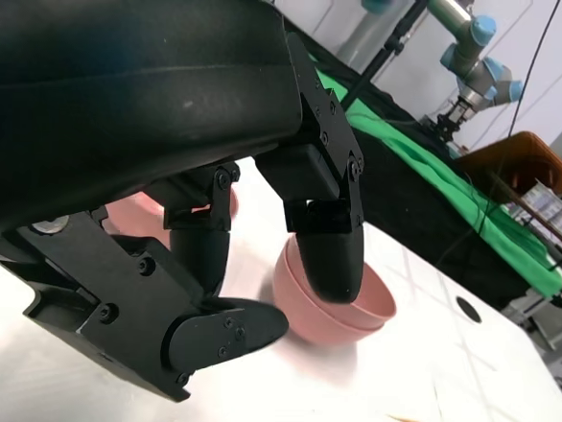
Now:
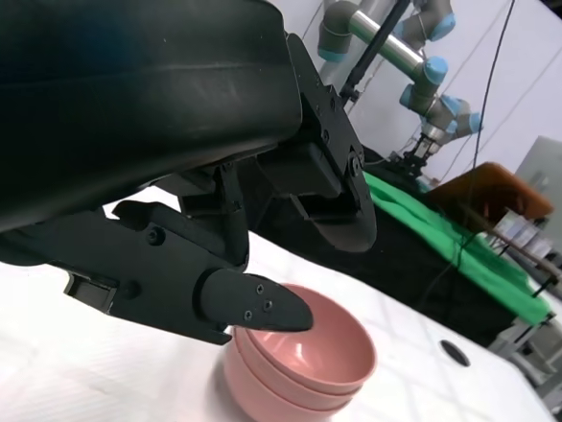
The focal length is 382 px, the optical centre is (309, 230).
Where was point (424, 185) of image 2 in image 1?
[453, 152]
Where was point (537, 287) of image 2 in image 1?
[554, 262]
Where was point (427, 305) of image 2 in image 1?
[443, 267]
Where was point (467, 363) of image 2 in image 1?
[480, 320]
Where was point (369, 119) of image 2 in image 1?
[404, 79]
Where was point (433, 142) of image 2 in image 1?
[470, 107]
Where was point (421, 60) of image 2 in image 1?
[469, 19]
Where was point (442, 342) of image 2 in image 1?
[458, 298]
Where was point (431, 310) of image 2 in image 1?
[447, 272]
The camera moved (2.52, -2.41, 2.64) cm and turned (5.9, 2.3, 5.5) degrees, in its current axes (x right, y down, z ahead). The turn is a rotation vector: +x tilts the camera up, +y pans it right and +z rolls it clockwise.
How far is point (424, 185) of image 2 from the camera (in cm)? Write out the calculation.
Same point in image 1: (453, 152)
Lens distortion: small
Corrected for the turn = (453, 152) rotated by (-5.9, -2.3, -5.5) degrees = (427, 181)
Disparity in y = 181 - 185 = -4 px, too small to triangulate
Depth: about 144.6 cm
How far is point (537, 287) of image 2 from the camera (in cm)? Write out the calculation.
Same point in image 1: (554, 262)
Lens distortion: small
Corrected for the turn = (554, 262) rotated by (-5.9, -2.3, -5.5) degrees = (539, 278)
Disparity in y = 278 - 287 = -9 px, too small to triangulate
Depth: about 118.2 cm
